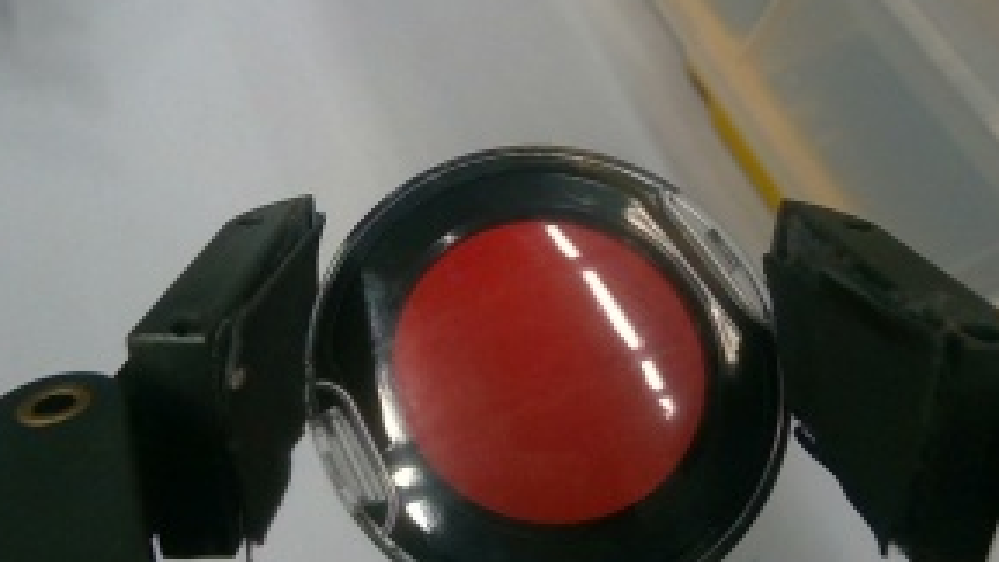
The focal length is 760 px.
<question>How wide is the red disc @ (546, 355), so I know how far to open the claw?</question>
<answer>Something like 3.3 cm.</answer>
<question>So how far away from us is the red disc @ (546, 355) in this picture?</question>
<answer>About 8.2 cm from the camera.</answer>
